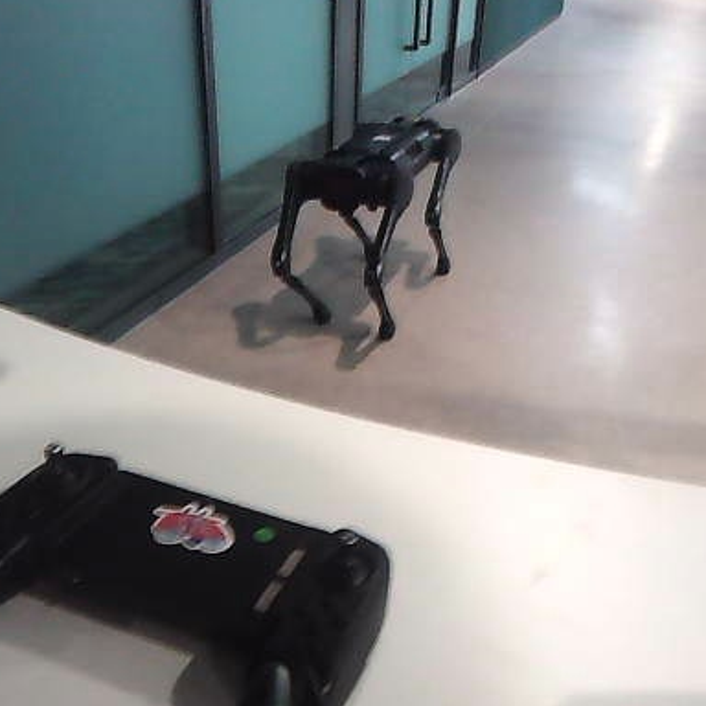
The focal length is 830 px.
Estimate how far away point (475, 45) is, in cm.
505.6
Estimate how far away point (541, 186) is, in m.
3.430
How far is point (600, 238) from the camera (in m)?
2.947
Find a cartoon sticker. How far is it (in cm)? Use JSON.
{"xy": [192, 526], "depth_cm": 45.2}
